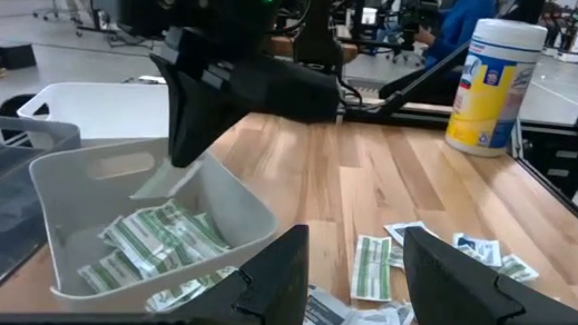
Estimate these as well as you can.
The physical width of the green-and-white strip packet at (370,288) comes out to 3.5 cm.
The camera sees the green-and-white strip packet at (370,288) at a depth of 32.3 cm.
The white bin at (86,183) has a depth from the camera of 32.7 cm.
